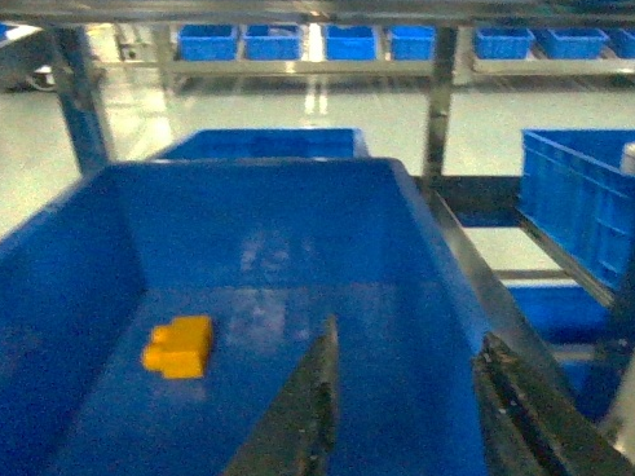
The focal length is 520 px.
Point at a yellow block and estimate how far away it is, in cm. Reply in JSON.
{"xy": [180, 347], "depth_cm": 51.2}
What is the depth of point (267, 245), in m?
0.649
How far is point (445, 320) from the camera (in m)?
0.355
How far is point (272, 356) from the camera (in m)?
0.555
